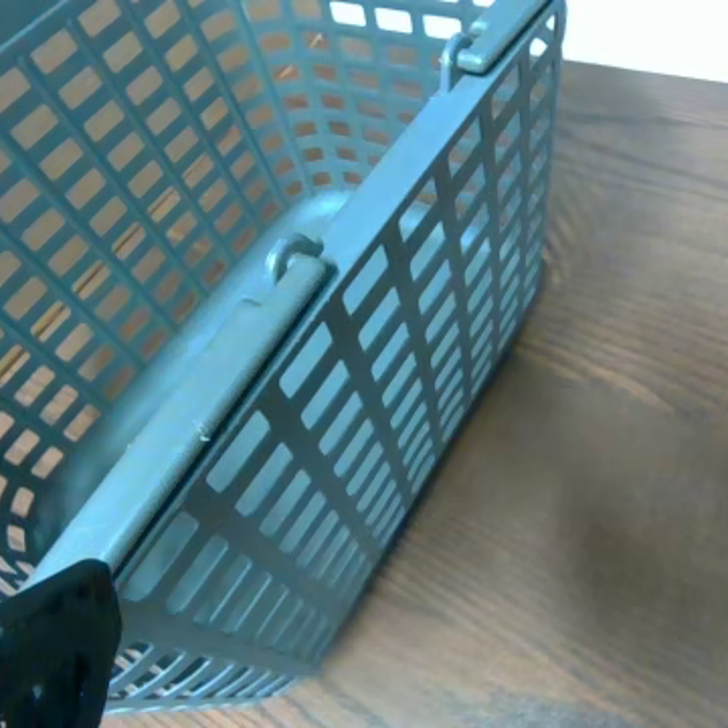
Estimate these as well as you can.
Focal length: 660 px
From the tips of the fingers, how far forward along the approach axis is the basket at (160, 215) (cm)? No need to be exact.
Approx. 38 cm
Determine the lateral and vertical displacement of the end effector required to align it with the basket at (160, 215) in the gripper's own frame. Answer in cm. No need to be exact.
Left 18 cm, then down 3 cm
